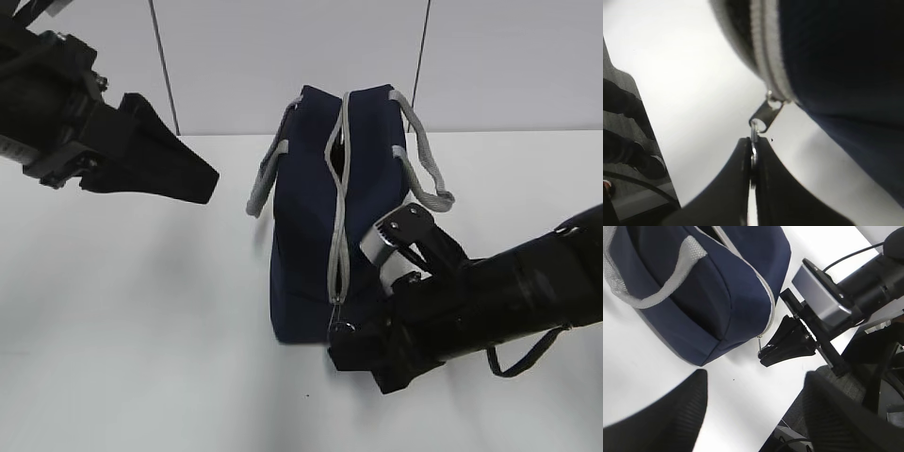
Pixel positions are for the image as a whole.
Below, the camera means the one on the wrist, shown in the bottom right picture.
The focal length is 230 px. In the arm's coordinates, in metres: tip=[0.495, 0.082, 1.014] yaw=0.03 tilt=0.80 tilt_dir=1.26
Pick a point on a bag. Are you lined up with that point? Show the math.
Bag: pixel (711, 296)
Where the gripper would land if lowered straight down: (702, 410)
Offset right in the image ~ -0.020 m (measured parallel to the ground, though from here the point appears right of the landing spot)
Offset up in the image ~ 0.088 m
Image right, in the arm's axes = (cos(yaw), sin(yaw)) = (cos(0.03), sin(0.03)) = (1.000, 0.030)
Image up, in the arm's axes = (-sin(yaw), cos(yaw)) = (-0.030, 1.000)
Move = offset right * image right + offset up * image up = -0.020 * (1.000, 0.030) + 0.088 * (-0.030, 1.000) = (-0.023, 0.087) m
Goal = tip + move = (0.495, 0.082) + (-0.023, 0.087) = (0.472, 0.169) m
Length of the move = sqrt((-0.023)**2 + 0.087**2) = 0.090 m
Lined up (within 0.02 m)? 0.090 >= 0.02, so no
